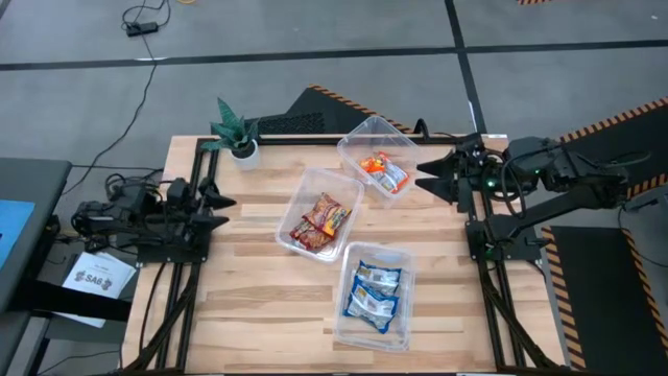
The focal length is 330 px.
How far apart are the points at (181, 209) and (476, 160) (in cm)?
61.7
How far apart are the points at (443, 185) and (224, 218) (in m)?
0.46
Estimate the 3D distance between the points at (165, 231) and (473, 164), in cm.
78.7
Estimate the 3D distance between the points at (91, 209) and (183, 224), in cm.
32.4
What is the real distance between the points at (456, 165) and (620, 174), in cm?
31.7
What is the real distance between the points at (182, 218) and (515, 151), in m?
0.68
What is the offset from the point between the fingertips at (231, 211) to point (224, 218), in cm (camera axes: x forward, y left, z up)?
-2.3, 0.7, -1.4
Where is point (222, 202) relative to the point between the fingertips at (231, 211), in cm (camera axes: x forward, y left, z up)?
2.0, 2.6, 2.0
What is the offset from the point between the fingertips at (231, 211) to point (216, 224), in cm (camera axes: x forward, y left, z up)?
-1.8, 2.7, -2.6
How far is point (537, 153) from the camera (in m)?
0.52
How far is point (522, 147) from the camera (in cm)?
53.2
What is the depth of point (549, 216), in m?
0.81
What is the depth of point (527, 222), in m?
0.85
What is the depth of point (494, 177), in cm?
60.0
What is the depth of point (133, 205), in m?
0.69
